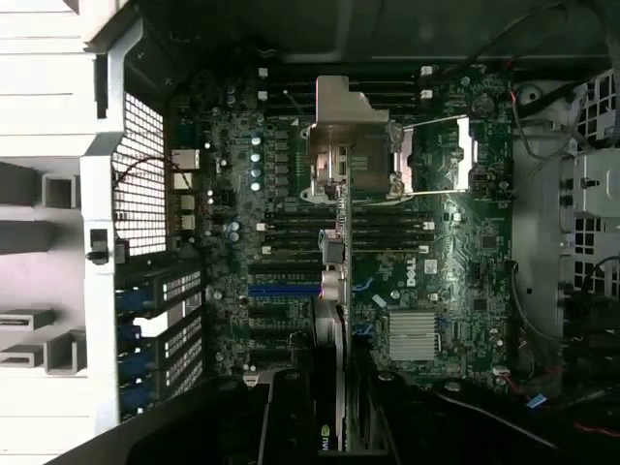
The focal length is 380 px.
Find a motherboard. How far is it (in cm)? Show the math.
Pixel: (410, 189)
Endpoints: (178, 226), (511, 226)
Size in pixels = 511 - 178 = 333 px
Real size ≈ 30.1 cm
Depth = focal length × real size / size in pixels = 380 × 30.1 / 333 = 34.3 cm
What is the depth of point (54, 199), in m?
0.34
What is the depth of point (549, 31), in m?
0.29
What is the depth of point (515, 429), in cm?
8.2
